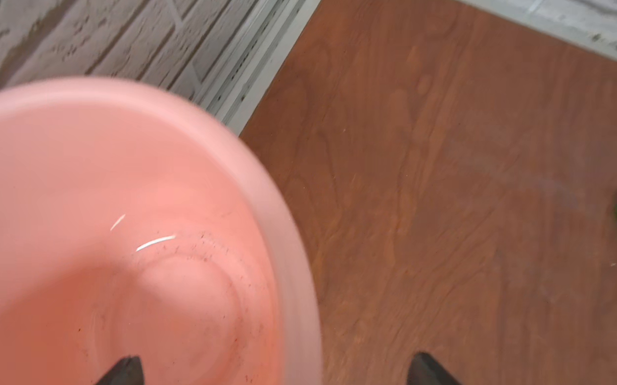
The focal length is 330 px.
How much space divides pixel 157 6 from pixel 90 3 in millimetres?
64

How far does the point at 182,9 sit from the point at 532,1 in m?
0.398

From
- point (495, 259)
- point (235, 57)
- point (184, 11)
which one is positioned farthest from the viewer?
point (235, 57)

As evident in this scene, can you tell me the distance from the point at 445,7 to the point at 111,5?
14.26 inches

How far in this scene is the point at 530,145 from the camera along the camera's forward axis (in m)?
0.357

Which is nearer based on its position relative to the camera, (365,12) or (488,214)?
(488,214)

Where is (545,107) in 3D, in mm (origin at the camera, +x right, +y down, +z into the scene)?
(245, -84, 369)

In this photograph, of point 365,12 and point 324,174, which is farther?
point 365,12

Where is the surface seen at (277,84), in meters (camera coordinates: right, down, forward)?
(-0.036, -0.112, 0.364)

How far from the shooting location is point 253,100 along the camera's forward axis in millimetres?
361

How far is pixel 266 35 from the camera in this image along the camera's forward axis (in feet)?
1.296

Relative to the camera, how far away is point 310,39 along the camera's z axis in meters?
0.384

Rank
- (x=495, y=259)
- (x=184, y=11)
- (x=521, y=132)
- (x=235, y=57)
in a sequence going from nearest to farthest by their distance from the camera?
(x=184, y=11) → (x=495, y=259) → (x=521, y=132) → (x=235, y=57)

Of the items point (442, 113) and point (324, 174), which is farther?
point (442, 113)

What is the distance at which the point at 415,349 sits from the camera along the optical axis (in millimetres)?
296

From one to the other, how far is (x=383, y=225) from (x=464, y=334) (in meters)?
0.106

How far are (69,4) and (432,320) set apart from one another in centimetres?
34.9

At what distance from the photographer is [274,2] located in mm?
414

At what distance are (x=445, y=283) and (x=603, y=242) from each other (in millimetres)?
152

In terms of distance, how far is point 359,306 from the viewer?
301 millimetres

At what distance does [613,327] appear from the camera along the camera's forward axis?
0.311m

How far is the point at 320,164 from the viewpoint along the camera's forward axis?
0.338 metres

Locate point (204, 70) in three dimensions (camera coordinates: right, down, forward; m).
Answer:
(-0.120, -0.130, 0.365)
